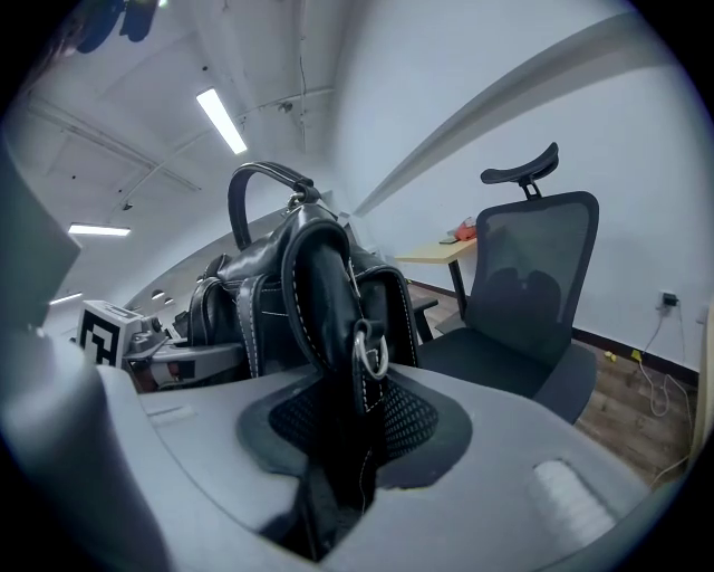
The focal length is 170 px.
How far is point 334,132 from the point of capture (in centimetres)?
218.1

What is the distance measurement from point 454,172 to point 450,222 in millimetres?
415

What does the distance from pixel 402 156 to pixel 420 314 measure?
139.7 cm

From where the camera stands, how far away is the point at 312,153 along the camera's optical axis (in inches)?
115.37

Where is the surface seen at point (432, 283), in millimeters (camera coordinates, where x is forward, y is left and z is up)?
(1985, -914, -12)

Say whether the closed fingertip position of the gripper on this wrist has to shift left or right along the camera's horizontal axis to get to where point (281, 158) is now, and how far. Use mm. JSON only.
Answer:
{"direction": "left", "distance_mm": 1543}

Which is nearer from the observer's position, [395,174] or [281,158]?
[395,174]

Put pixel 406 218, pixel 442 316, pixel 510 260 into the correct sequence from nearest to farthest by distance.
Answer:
pixel 510 260 < pixel 442 316 < pixel 406 218

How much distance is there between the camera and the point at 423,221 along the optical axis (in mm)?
1610

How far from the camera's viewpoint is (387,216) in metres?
2.24

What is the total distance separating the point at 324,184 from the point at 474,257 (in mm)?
3104

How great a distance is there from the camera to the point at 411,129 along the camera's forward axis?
1.01 metres

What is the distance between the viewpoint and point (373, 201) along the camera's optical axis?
242.7 cm

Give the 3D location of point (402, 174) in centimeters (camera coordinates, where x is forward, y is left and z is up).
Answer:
(157.3, -46.2, 113.1)

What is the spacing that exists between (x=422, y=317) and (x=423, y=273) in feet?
5.09

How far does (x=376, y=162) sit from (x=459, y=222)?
1157 mm

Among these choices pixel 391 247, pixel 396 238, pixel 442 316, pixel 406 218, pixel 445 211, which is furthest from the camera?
pixel 391 247

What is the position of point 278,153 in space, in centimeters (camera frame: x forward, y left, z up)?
(274.0, 161.9, 260.5)

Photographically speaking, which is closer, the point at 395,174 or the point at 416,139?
the point at 416,139

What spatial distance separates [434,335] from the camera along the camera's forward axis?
127.9cm

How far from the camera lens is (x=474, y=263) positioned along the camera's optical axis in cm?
123.1

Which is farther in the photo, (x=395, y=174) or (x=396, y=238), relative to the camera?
(x=396, y=238)

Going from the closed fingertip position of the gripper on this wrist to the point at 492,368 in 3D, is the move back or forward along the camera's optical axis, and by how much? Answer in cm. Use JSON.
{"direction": "forward", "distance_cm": 34.4}

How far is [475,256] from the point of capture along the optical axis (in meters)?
1.19

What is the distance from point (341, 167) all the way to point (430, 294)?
2518 millimetres

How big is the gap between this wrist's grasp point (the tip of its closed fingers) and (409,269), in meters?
2.42

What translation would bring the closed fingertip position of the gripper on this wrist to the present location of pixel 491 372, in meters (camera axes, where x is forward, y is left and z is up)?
(0.331, -0.452, -0.249)
